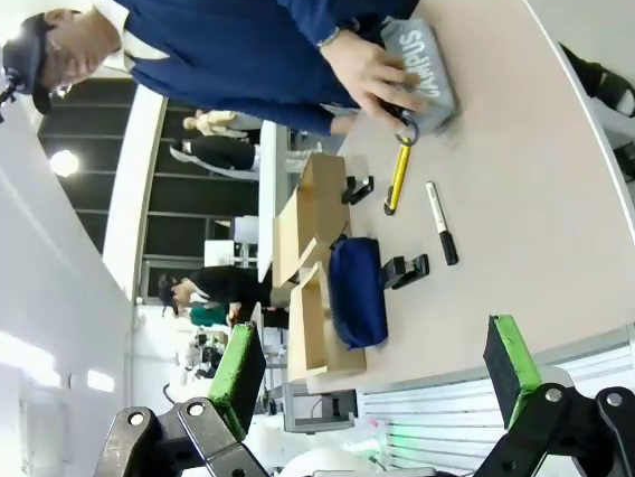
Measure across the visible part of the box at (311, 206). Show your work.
True size ≈ 25.3 cm
Endpoints: (311, 156), (311, 265)
Size in the image = 265 - 156 = 109 px
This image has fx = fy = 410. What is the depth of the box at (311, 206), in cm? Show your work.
Depth = focal length * true size / size in the image = 410 * 25.3 / 109 = 95.2 cm
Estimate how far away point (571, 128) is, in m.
0.354
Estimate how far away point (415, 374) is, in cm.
59.2
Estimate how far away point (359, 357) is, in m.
0.778
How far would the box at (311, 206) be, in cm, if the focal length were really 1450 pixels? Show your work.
Depth = focal length * true size / size in the image = 1450 * 25.3 / 109 = 336.6 cm
